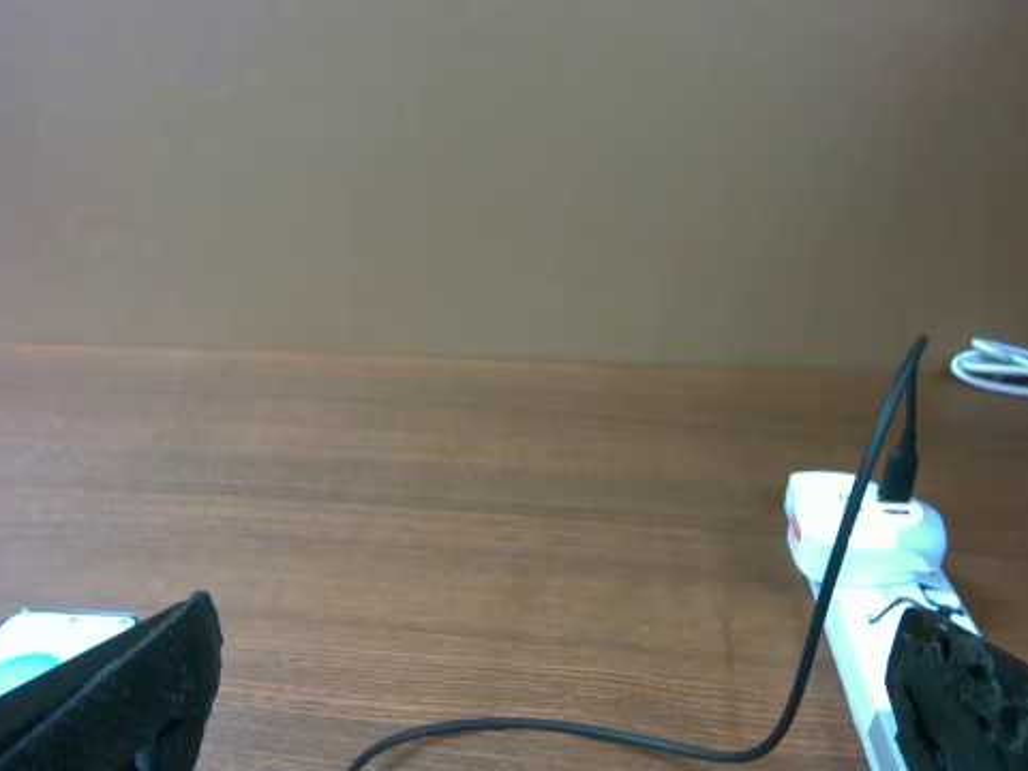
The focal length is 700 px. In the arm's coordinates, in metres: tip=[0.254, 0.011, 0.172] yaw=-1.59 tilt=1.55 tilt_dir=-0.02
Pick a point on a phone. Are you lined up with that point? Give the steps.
Phone: pixel (37, 639)
Spot straight below the gripper: below the image
Error right in the image ≈ -0.243 m
Error up in the image ≈ 0.168 m
Image right, in the arm's axes = (cos(yaw), sin(yaw)) = (cos(-1.59), sin(-1.59)) = (-0.019, -1.000)
Image up, in the arm's axes = (-sin(yaw), cos(yaw)) = (1.000, -0.019)
Move = error right × image right + error up × image up = -0.243 × (-0.019, -1.000) + 0.168 × (1.000, -0.019) = (0.173, 0.240) m
New position = tip + move = (0.254, 0.011) + (0.173, 0.240) = (0.427, 0.251) m
Length of the move = √(0.173² + 0.240²) = 0.296 m
Lined up (within 0.02 m)? 0.296 ≥ 0.02, so no
